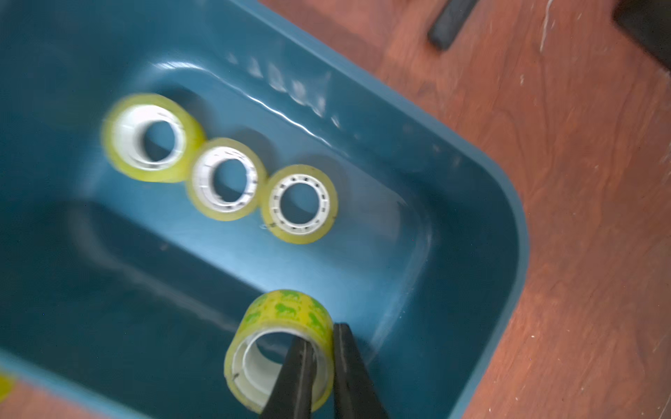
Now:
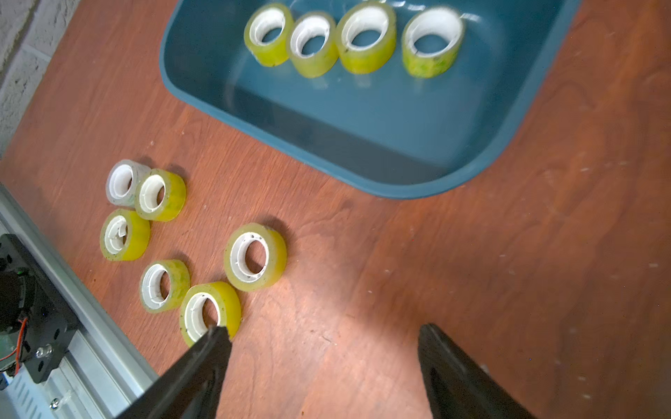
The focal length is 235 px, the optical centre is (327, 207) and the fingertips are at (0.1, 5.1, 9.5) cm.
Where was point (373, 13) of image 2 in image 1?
[313, 188]
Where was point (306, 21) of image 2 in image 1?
[221, 149]
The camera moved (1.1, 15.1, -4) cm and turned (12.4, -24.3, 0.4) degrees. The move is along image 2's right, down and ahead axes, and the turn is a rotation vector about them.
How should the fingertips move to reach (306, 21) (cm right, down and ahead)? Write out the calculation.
Match in image 1: (221, 149)
Lens distortion: small
With the camera's turn undone = (221, 149) rotated by (-12.4, 24.3, -0.4) degrees = (329, 205)
Disparity in y = 205 − 21 = 184 px
Pixels from centre = 205 − 207 = -2 px
Depth = (focal length × move down − pixels from centre × move ahead) / disparity = (235 × 15.1 − (-2) × (-4)) / 184 = (3548.5 − 8) / 184 = 3540.5 / 184 = 19.2 cm
Right of the camera ≈ -1.7 cm
Down from the camera ≈ -14.2 cm
Offset = (right, down, depth) − fingertips = (-1.7, -14.2, 19.2) − (0.1, 5.1, 9.5) = (-1.8, -19.3, 9.7) cm
Would the fingertips close on that exact spot? no
